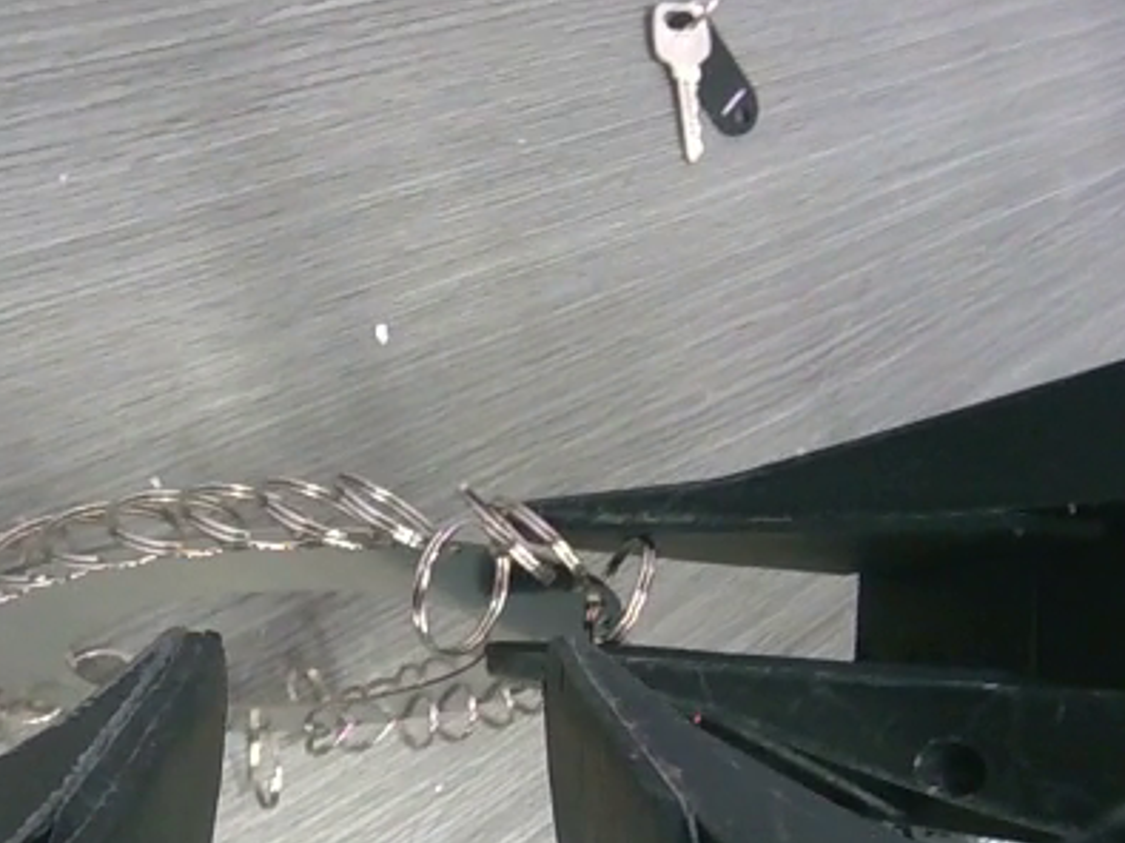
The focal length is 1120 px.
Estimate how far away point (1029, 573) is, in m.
0.186
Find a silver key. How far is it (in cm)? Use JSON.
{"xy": [679, 21], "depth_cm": 38.1}
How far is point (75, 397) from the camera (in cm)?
27.4
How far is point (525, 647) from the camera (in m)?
0.199
